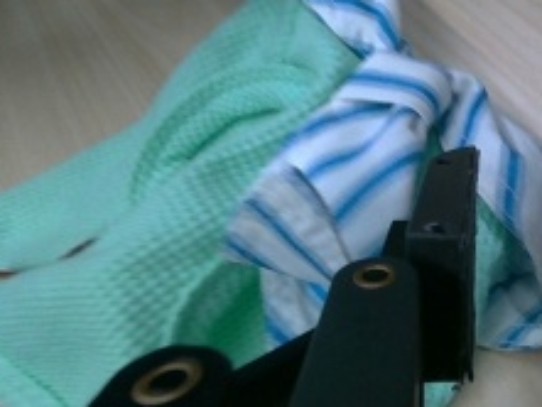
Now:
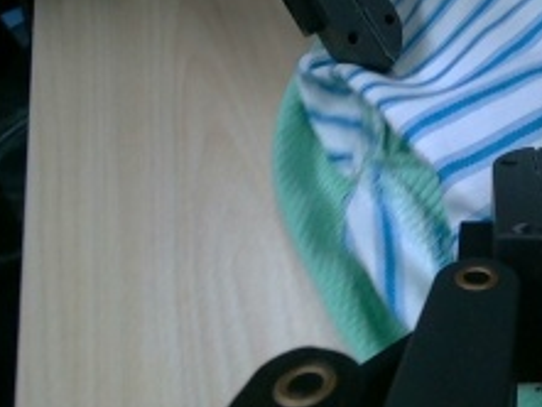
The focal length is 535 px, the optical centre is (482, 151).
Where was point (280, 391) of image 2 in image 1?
on the gripper
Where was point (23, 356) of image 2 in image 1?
out of view
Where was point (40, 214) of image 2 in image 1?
out of view
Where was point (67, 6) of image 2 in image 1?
out of view
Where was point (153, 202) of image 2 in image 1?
out of view
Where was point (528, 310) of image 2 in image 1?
on the gripper
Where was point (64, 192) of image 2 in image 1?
out of view
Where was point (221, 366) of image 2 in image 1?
out of view
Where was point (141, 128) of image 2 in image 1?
out of view
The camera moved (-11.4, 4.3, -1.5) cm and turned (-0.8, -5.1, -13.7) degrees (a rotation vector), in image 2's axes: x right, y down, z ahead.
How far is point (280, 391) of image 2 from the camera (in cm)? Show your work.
Match in image 1: it moves with the camera, so can't triangulate
Depth by eye ≈ 5.4 cm
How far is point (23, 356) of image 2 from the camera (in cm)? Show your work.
Match in image 1: out of view, so can't triangulate
Depth by eye ≈ 15.7 cm
